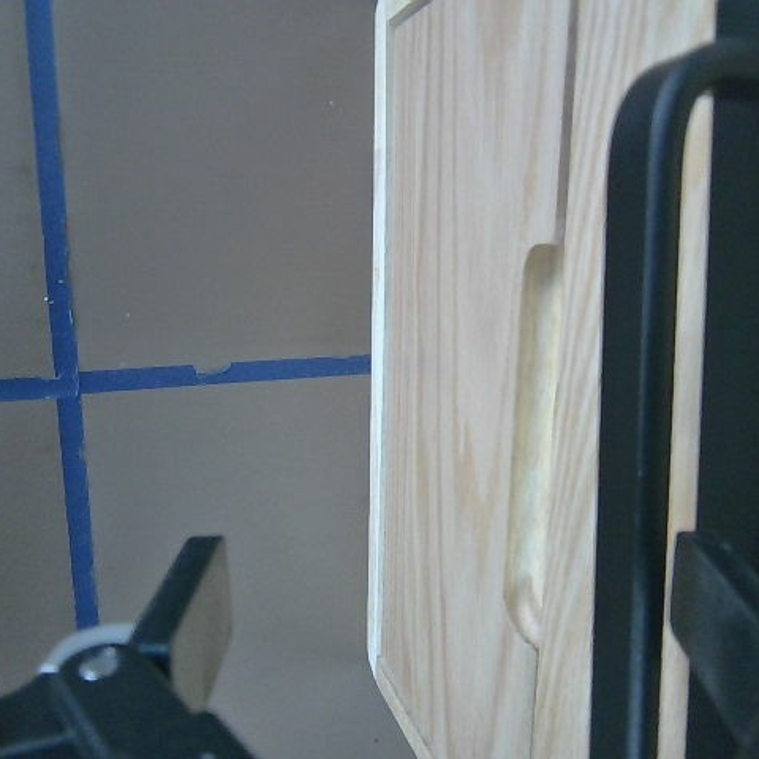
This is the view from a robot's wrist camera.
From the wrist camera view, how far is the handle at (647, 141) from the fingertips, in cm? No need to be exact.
9
